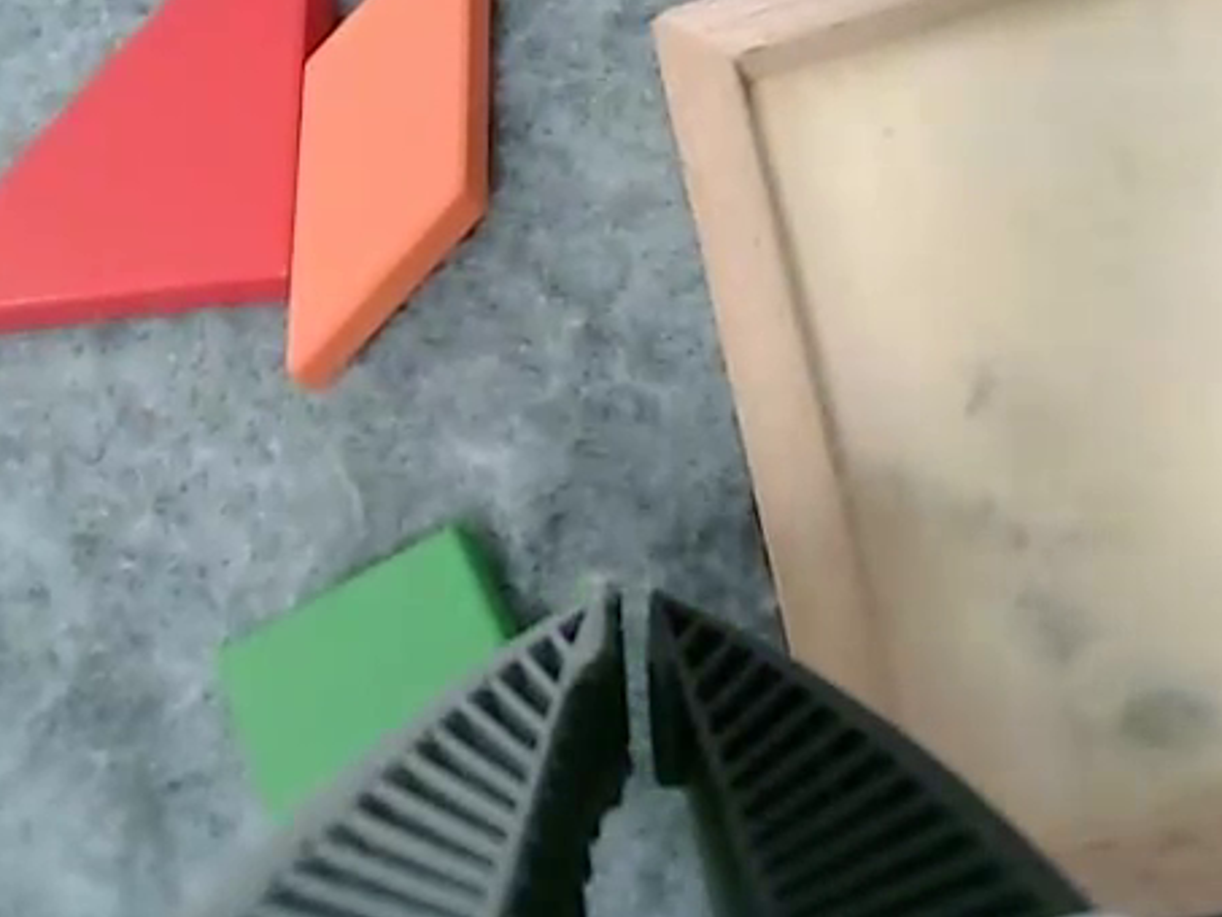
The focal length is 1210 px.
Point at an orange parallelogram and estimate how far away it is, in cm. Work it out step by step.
Position in the image: (395, 128)
Endpoints: (299, 136), (490, 149)
Size in pixels = sqrt((490 - 299)^2 + (149 - 136)^2) = 191 px
Actual size: about 2.7 cm
Distance = focal length * actual size / size in pixels = 1210 * 2.7 / 191 = 17.1 cm
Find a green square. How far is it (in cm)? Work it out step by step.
Position in the image: (357, 656)
Endpoints: (238, 740), (504, 580)
Size in pixels = sqrt((504 - 238)^2 + (740 - 580)^2) = 310 px
Actual size: about 3.7 cm
Distance = focal length * actual size / size in pixels = 1210 * 3.7 / 310 = 14.4 cm
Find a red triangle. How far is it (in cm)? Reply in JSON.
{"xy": [165, 184], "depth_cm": 16.8}
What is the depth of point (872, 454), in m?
0.15
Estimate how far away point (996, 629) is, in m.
0.14
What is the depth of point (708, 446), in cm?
15.3
